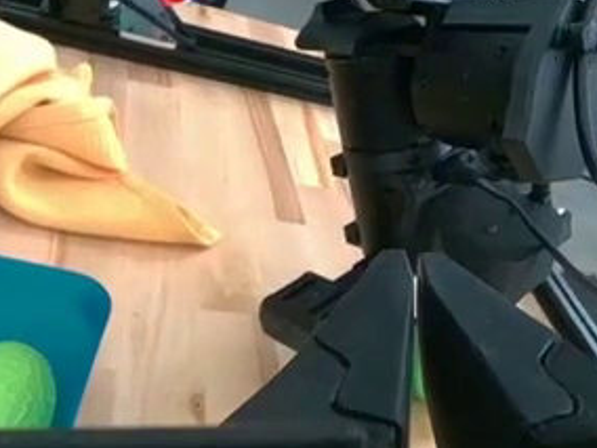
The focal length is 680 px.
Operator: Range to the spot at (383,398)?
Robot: 6.4 cm
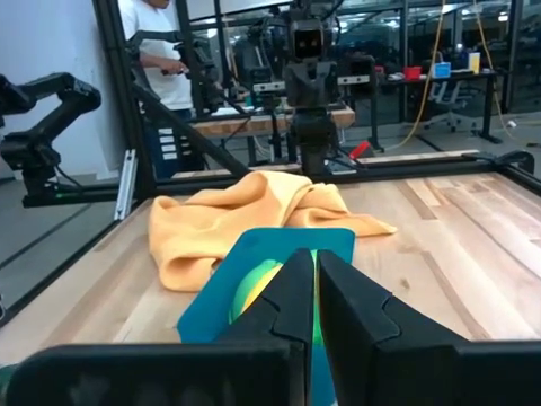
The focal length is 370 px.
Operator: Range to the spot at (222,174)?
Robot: 87.6 cm
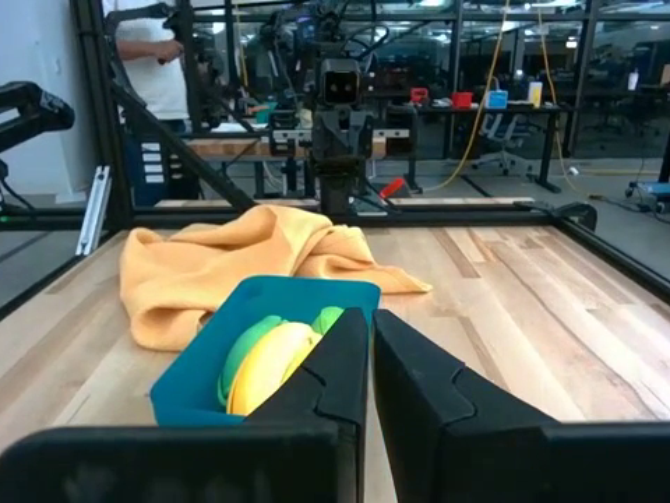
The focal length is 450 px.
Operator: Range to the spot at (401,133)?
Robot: 60.9 cm
